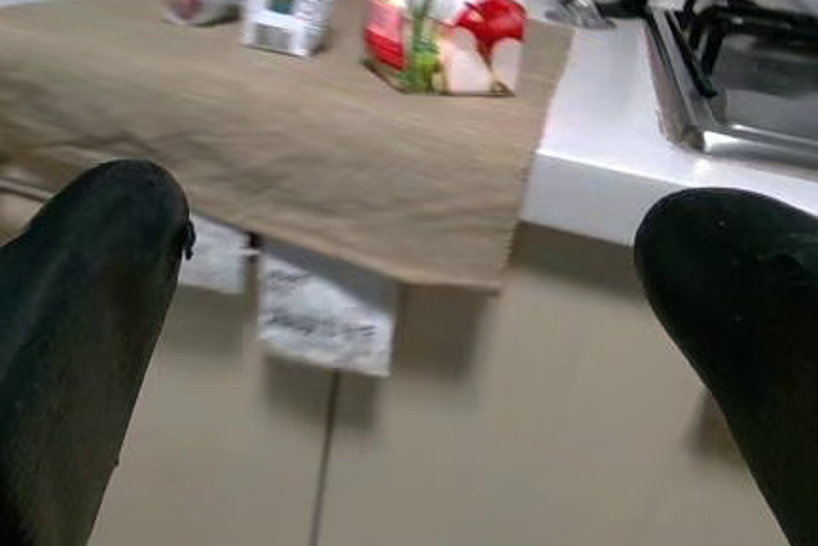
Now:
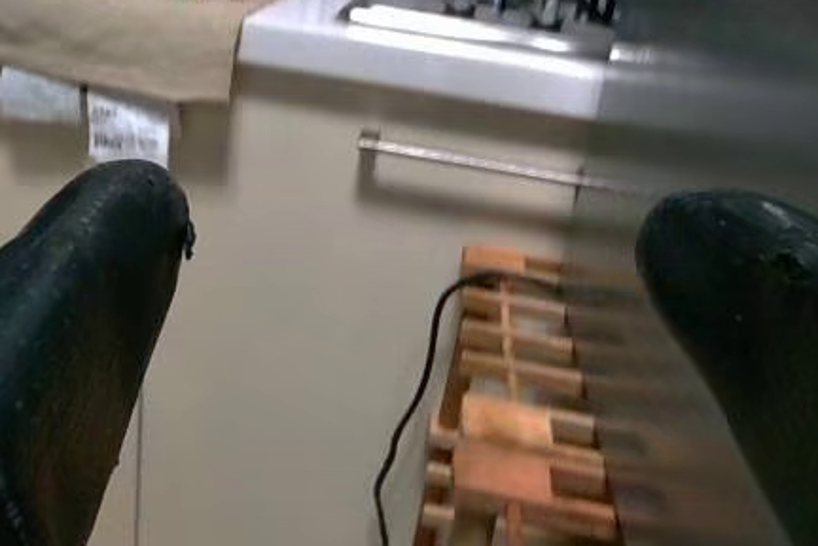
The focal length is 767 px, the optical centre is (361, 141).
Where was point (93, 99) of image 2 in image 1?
[269, 257]
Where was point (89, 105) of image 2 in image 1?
[263, 264]
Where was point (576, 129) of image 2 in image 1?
out of view
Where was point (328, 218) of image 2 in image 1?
[641, 478]
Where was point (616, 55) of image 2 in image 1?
out of view
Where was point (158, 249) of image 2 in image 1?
on the gripper
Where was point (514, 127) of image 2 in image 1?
out of view
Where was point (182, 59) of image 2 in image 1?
[423, 216]
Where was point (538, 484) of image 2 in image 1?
out of view
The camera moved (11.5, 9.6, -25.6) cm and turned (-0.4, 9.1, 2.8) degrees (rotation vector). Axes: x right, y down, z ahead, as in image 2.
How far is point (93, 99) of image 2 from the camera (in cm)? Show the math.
In image 1: (269, 257)
Lens distortion: small
Corrected for the turn = (269, 257) rotated by (0.4, -9.1, -2.8) degrees = (148, 263)
Shift in y = 263 - 99 = 164 px
Pixels from centre = 263 - 141 = 122 px
Depth = (focal length * move down - pixels from centre * move ahead) / shift = (767 * 9.6 - 122 * (-25.6)) / 164 = (7363.2 - (-3123.2)) / 164 = 10486.4 / 164 = 63.9 cm
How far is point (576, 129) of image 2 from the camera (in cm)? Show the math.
In image 1: out of view, so can't triangulate
Depth ≈ 60.5 cm
